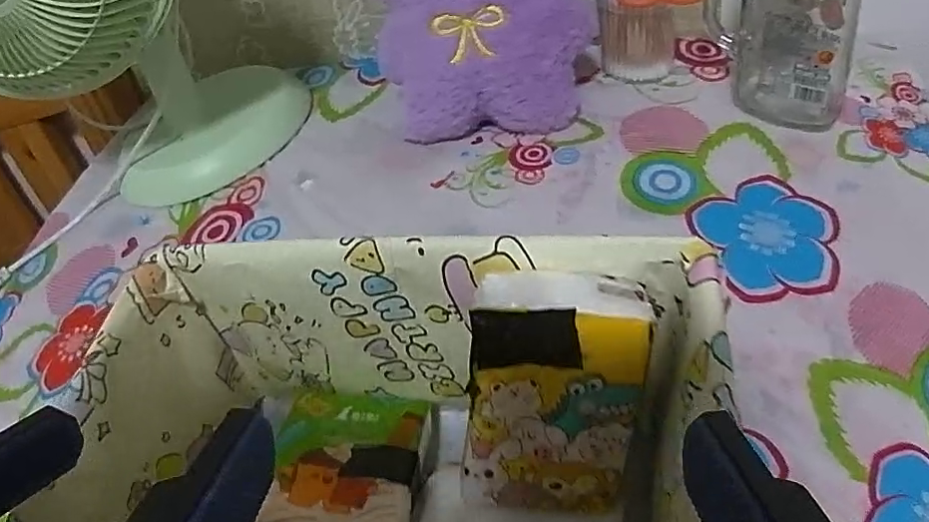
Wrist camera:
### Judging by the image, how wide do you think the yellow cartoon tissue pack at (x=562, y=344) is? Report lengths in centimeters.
4.9 cm

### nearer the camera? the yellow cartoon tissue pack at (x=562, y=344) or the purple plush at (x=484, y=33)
the yellow cartoon tissue pack

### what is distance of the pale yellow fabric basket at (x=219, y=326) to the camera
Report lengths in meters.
0.227 m

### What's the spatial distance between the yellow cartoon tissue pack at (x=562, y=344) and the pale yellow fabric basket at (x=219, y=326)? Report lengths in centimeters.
14.1 cm

